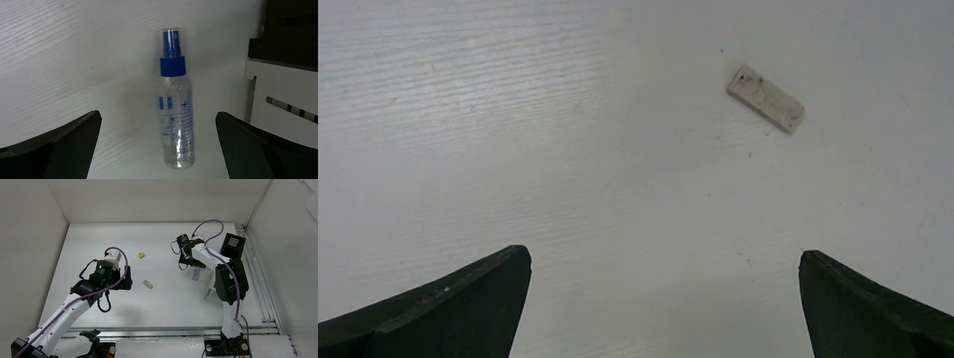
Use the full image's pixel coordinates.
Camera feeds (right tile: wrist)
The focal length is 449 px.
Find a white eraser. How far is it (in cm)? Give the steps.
Location: (765, 99)
Edge pixels: (733, 76), (799, 121)
Span in the image = sqrt((799 - 733)^2 + (121 - 76)^2) = 80 px
True span: about 5.5 cm
Distance = focal length * true span / span in the image = 449 * 5.5 / 80 = 30.9 cm
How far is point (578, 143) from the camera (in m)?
0.293
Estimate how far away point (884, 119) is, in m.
0.331
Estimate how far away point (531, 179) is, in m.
0.288
